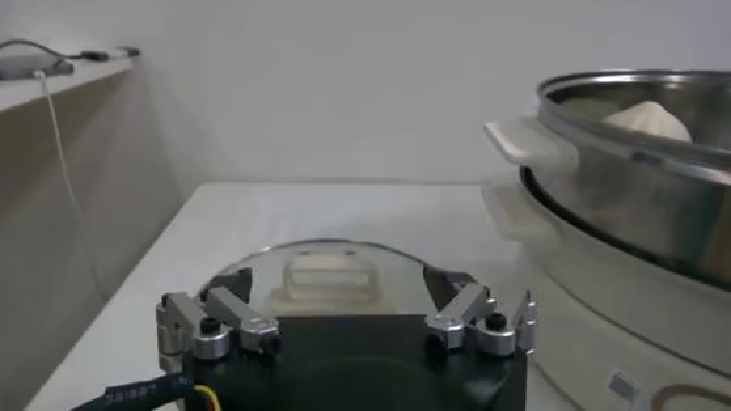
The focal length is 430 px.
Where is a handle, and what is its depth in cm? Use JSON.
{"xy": [529, 145], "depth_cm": 29.8}
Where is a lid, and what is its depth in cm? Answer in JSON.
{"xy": [326, 276], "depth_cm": 41.5}
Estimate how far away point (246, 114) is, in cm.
71.0
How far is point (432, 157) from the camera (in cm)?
70.8
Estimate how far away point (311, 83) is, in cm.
68.2
